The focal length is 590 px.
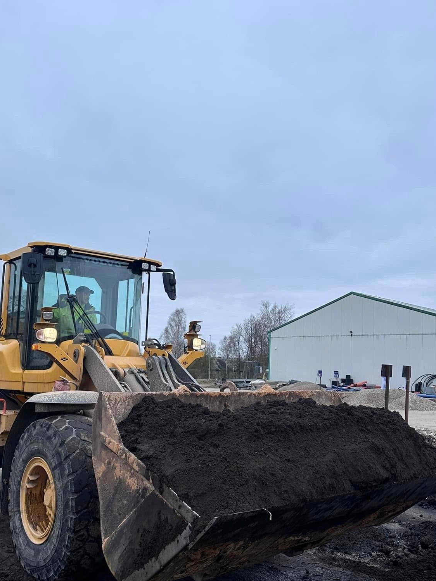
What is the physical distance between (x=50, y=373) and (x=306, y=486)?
2.85 m

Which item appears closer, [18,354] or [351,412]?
[351,412]

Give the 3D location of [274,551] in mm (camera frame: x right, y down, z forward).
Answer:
(361, 1664, 3756)

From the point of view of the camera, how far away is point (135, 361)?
5638 millimetres

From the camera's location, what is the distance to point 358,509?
155 inches

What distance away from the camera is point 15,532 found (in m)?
4.53

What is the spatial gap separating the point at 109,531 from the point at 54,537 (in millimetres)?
879

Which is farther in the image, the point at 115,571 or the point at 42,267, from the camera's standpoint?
the point at 42,267

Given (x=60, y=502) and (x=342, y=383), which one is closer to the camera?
(x=60, y=502)

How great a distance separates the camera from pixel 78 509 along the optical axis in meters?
3.88

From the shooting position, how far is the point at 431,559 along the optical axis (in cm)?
524

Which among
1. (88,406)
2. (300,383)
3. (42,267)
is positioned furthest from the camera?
(300,383)

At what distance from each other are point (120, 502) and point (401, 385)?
33.9 metres

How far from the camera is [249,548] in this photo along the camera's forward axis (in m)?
3.38

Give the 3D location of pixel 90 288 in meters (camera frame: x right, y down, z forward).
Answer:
(-1.30, -0.02, 6.00)

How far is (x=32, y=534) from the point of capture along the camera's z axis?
4.38 m

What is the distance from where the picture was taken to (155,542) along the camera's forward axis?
10.1ft

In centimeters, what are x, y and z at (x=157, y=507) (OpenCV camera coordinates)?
(-32, 115, 311)

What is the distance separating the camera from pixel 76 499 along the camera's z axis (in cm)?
390

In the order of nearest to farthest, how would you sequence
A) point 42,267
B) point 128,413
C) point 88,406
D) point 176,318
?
point 128,413 < point 88,406 < point 42,267 < point 176,318

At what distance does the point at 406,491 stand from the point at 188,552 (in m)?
1.90

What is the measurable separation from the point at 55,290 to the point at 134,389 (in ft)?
4.64

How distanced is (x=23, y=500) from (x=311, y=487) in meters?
2.36
